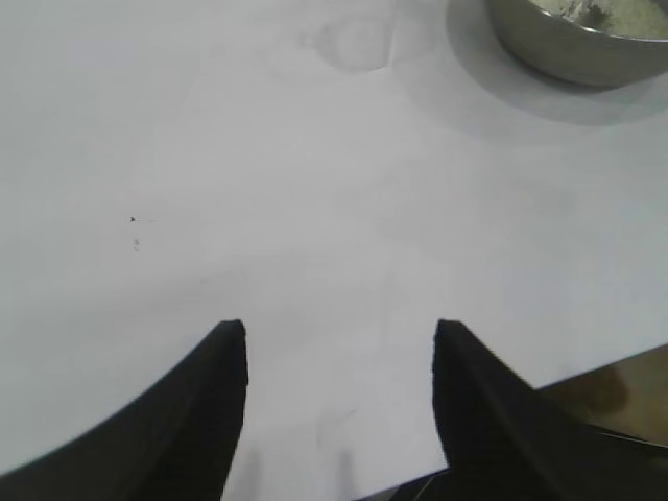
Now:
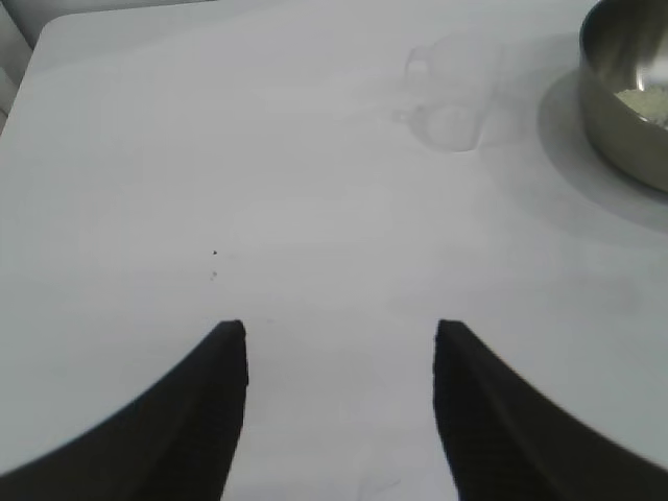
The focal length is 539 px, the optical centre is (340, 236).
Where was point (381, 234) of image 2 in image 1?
[304, 170]
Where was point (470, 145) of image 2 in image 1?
[381, 62]
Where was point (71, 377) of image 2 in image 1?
[3, 374]
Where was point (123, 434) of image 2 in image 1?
on the gripper
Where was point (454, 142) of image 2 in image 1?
[365, 61]
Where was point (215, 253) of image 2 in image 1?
[133, 218]
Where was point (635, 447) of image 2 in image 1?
[567, 336]
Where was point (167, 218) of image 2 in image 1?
[72, 189]
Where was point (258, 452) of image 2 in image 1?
hidden
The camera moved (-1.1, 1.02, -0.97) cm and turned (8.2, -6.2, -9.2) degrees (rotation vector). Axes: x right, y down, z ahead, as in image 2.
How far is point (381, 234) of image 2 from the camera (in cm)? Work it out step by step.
In image 1: (304, 170)
Lens distortion: small
With the camera's turn undone = (304, 170) rotated by (-8.2, 6.2, 9.2) degrees = (367, 247)
Shift in x = 367 − 381 = -14 px
Pixels from centre = 367 − 340 = 27 px
Depth = (focal length × move right − pixels from centre × move ahead) / shift = (539 × (-1.1) − 27 × (-0.97)) / (-14) = (-592.9 − (-26.19)) / (-14) = -566.71 / (-14) = 40.5 cm
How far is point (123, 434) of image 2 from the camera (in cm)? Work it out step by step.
In image 1: it moves with the camera, so can't triangulate
Depth ≈ 7.6 cm
